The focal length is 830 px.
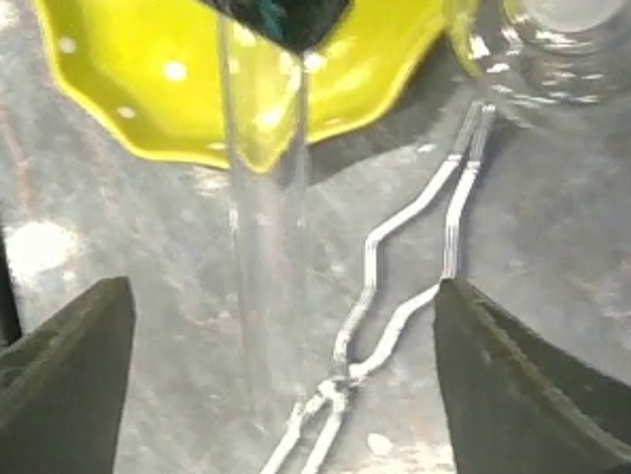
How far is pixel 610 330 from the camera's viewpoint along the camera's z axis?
28.0cm

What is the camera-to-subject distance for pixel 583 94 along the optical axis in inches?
9.19

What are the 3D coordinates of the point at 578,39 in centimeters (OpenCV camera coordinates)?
(7.1, -5.4, 22.4)

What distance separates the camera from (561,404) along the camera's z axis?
0.298ft

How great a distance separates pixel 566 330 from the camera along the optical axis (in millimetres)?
285

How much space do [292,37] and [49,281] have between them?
0.912 ft

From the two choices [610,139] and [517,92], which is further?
[610,139]

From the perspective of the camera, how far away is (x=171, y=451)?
0.343 m

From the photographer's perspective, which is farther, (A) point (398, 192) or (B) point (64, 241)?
(B) point (64, 241)

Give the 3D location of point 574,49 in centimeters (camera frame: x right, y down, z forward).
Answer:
(7.1, -5.1, 22.7)

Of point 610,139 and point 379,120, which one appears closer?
point 610,139

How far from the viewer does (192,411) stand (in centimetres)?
34.0

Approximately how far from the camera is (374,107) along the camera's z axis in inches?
11.35

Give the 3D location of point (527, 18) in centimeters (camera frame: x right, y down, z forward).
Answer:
(5.8, -6.0, 22.6)

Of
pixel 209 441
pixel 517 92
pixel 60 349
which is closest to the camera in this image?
pixel 60 349

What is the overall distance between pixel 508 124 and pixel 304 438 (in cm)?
13.9

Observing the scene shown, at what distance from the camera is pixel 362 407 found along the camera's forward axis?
0.312 m

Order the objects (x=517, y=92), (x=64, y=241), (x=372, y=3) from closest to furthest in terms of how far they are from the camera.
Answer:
(x=517, y=92)
(x=372, y=3)
(x=64, y=241)

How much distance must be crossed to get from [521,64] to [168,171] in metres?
0.163

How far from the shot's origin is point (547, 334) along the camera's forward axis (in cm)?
28.8

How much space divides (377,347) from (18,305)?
172 millimetres

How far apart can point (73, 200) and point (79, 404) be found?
26.2 centimetres

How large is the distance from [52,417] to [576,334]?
217mm
